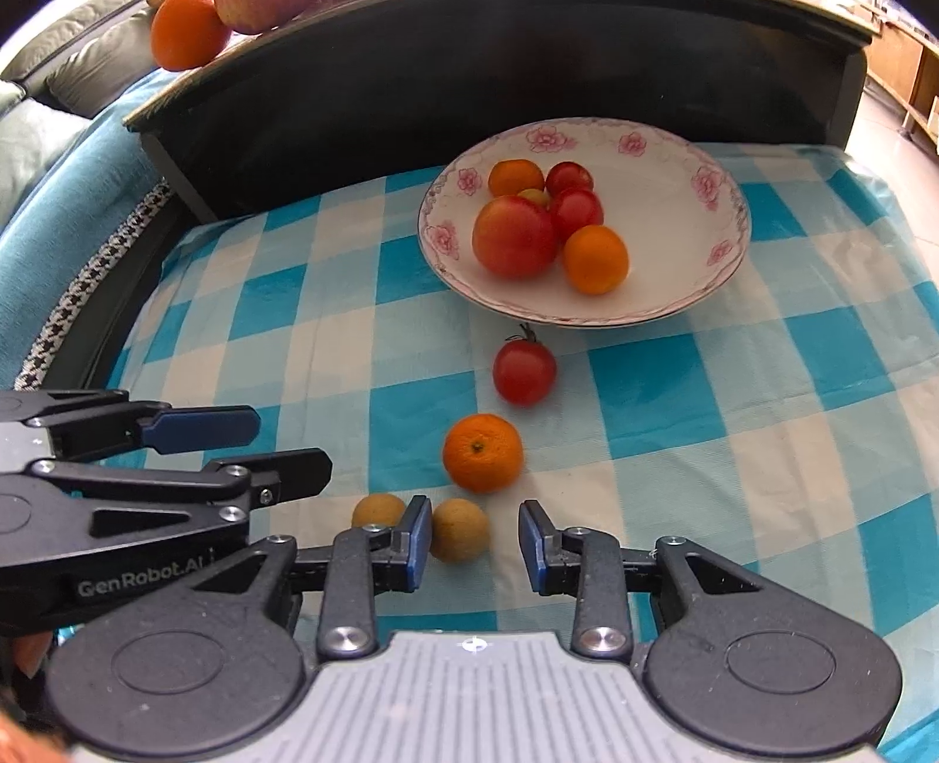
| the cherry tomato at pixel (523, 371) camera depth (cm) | 18.1 |
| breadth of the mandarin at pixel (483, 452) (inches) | 1.3 |
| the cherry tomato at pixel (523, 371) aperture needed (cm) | 2.9 |
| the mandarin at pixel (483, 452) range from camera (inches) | 6.5 |
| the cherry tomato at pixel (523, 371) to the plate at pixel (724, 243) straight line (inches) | 4.8 |
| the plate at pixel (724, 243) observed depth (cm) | 18.0 |
